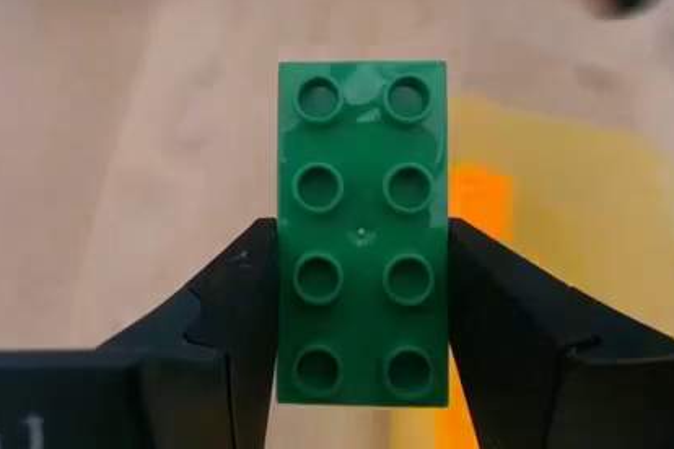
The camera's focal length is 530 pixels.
Estimate the physical length of the green block located at (363,220) from the picture.
Answer:
about 6.2cm
will need to grip the green block located at (363,220), how wide is it
Answer:
about 3.0cm
distance camera the green block located at (363,220)
Answer:
about 9.6cm
